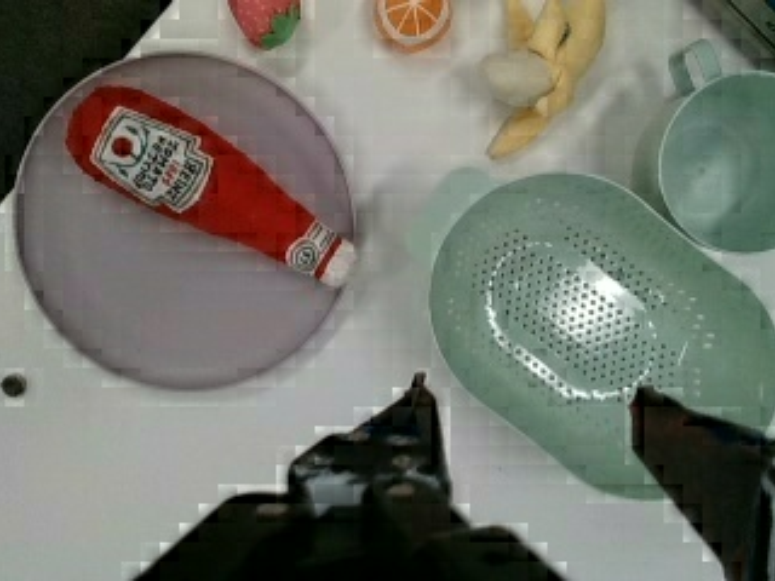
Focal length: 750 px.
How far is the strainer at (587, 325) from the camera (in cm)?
51.0
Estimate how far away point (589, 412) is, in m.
0.541
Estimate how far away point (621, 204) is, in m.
0.500
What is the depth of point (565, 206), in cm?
52.2
